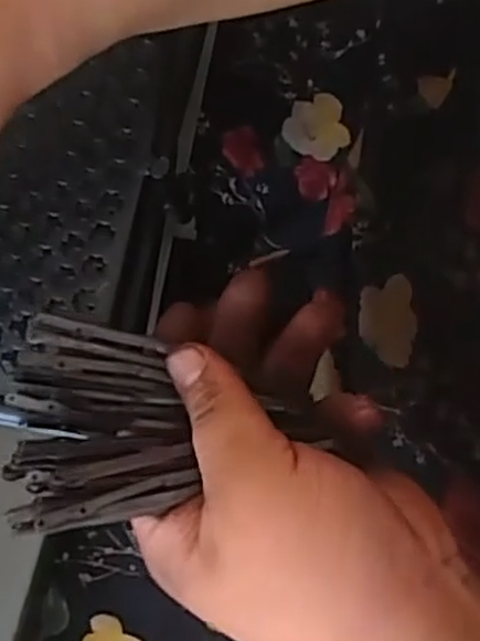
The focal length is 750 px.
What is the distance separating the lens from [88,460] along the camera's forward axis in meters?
0.229

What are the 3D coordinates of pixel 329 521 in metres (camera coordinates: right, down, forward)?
(0.025, 0.055, 0.209)

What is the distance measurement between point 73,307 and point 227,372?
0.189 feet

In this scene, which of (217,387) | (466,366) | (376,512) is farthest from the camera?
(466,366)

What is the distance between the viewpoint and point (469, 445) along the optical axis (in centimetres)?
28.6

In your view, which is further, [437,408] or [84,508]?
[437,408]

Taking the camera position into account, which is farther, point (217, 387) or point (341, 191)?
point (341, 191)

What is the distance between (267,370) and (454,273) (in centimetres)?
9.7

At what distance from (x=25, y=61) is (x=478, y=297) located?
18.7cm

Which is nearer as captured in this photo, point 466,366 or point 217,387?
point 217,387

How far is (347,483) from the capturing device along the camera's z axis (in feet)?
0.712

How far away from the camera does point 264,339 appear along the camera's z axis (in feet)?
0.884

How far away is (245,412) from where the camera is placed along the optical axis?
0.753ft

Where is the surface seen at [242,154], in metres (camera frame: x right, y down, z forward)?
(0.001, -0.095, 0.430)

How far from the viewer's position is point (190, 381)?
0.803 feet

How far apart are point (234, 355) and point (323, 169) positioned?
0.187 meters

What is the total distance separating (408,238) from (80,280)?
0.518 feet

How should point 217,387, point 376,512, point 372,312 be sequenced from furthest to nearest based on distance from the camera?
point 372,312 → point 217,387 → point 376,512

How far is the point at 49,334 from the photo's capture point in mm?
243

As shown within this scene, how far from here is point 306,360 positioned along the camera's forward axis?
269mm

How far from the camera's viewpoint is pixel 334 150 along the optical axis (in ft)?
1.349

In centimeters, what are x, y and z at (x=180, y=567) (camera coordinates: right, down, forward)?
(-1.7, 7.3, 22.6)

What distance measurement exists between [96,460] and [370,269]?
185mm
